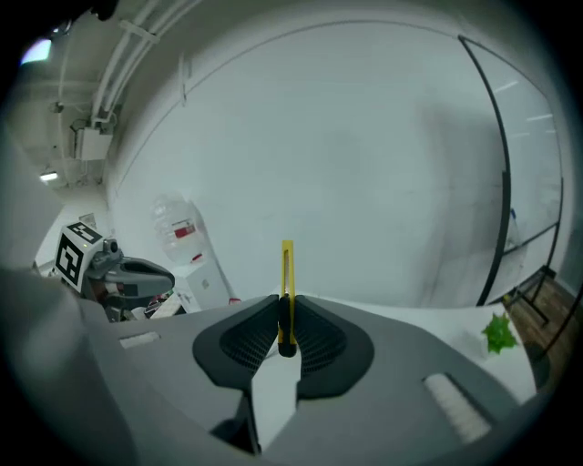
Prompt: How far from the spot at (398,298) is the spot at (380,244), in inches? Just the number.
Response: 15.8

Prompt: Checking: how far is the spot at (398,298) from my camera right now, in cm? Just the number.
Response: 65.4

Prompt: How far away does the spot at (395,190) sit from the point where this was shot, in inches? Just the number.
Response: 20.6

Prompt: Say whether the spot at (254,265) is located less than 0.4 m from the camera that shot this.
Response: No.

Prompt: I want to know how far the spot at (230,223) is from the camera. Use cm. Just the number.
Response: 82.9

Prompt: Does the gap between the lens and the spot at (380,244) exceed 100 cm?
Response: No.

